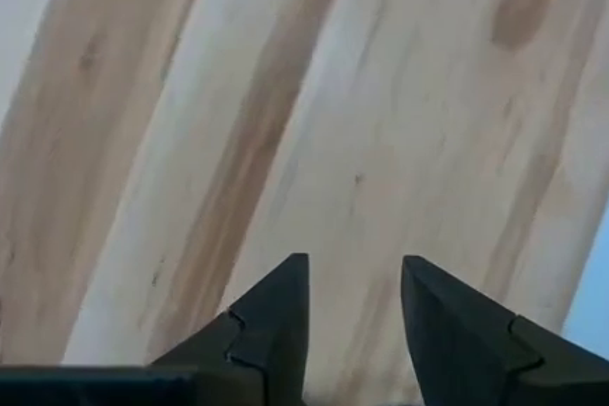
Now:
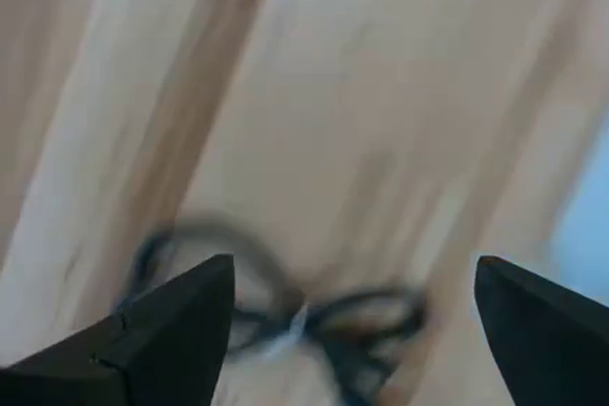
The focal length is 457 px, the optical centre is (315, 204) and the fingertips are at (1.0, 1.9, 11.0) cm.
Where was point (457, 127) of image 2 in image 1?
[457, 249]
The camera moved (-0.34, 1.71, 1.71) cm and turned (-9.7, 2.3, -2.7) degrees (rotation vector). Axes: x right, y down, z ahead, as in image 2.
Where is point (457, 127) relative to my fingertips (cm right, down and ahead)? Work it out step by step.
Match in image 1: (457, 249)
Lens distortion: small
With the camera's turn undone = (457, 249) rotated by (9.7, -2.3, 2.7) degrees = (436, 177)
Shift in y = 177 - 127 = 50 px
Pixels from centre = 177 - 204 = -27 px
Depth = (focal length * move down - pixels from centre * move ahead) / shift = (457 * 1.71 - (-27) * 1.71) / 50 = (781.47 - (-46.17)) / 50 = 827.64 / 50 = 16.6 cm
Right of the camera = (x - centre x) * depth / focal length = (457 - 315) * 16.6 / 457 = 5.2 cm
Down from the camera = (y - centre y) * depth / focal length = (127 - 204) * 16.6 / 457 = -2.8 cm
Offset = (right, down, depth) - fingertips = (5.2, -2.8, 16.6) - (1.0, 1.9, 11.0) = (4.2, -4.7, 5.6) cm
Would the fingertips close on that exact spot? no
